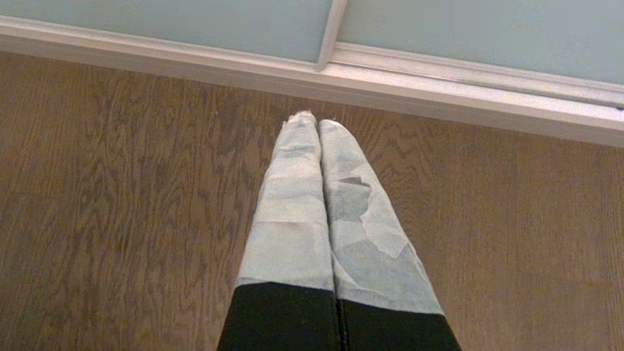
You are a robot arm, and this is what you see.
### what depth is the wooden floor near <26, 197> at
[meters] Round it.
around 0.65 meters

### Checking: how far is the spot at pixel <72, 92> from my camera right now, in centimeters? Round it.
around 70 centimeters

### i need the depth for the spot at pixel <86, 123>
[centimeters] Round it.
around 69 centimeters

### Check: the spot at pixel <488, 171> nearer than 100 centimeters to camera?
yes

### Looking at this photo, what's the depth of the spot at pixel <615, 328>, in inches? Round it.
around 28 inches

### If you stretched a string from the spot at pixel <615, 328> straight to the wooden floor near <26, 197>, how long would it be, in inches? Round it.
around 35 inches

